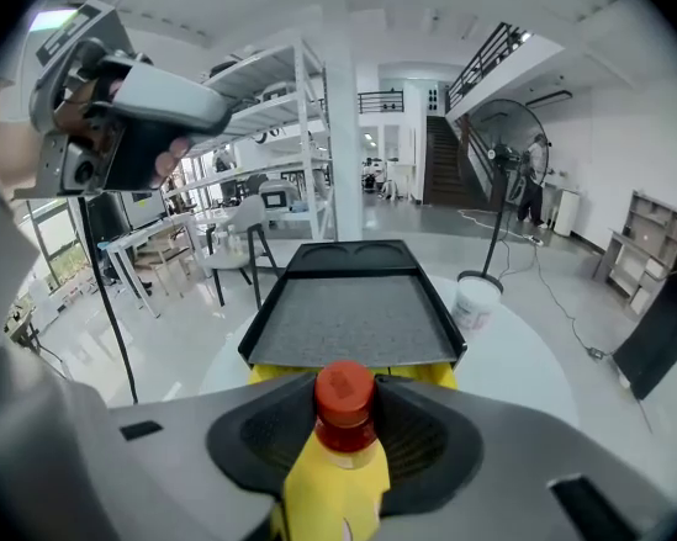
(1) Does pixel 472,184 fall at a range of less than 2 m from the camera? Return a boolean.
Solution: False
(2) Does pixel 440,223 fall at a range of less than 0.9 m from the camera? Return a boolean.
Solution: False
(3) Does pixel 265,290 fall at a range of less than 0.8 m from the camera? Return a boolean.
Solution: False
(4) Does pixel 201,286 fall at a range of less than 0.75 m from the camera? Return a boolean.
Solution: False
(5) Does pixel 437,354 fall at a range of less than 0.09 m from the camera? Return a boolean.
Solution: False
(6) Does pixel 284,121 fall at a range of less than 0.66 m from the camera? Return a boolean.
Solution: False
